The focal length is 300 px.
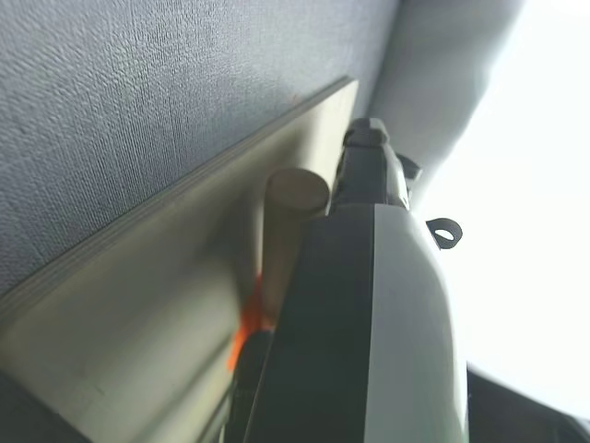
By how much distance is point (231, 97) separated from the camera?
0.10 meters

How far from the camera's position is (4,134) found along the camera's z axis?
0.05m

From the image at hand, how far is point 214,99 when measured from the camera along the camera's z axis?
9.1 cm

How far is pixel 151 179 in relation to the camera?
0.270ft

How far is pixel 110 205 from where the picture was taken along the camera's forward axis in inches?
2.87
